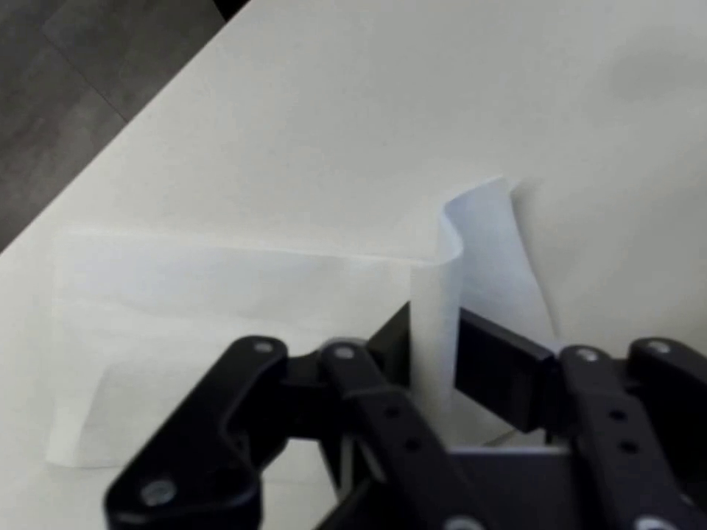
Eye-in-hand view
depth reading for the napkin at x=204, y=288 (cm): 18.7
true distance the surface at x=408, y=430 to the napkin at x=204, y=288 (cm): 11.5
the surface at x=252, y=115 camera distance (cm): 18.8
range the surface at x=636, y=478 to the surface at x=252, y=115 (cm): 15.6
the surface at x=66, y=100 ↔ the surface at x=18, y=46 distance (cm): 15.6
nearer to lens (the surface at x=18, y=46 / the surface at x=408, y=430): surface at x=408, y=430
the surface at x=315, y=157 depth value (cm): 18.8
